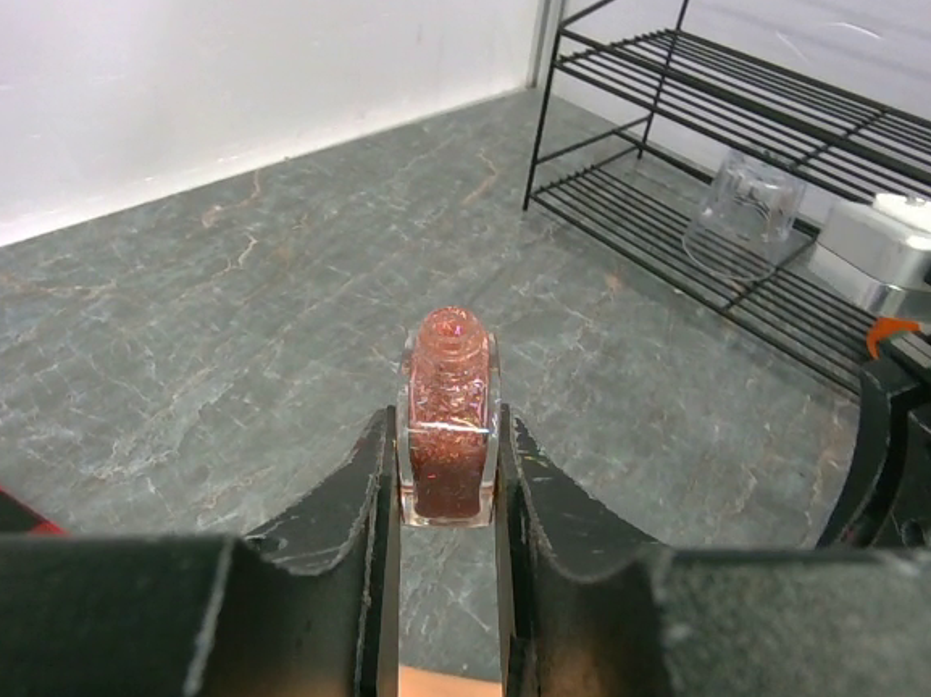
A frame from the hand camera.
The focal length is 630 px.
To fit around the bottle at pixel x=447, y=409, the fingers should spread 0.019 metres.
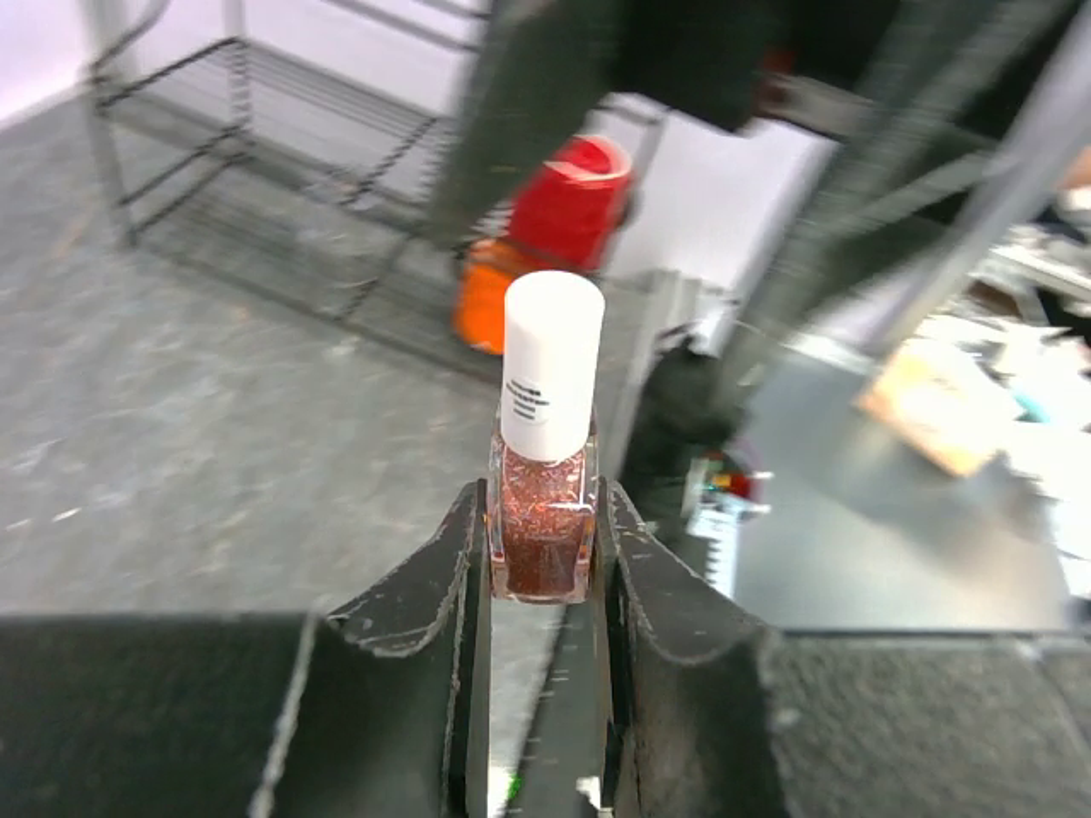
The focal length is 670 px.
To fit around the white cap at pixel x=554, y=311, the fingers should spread 0.015 metres.
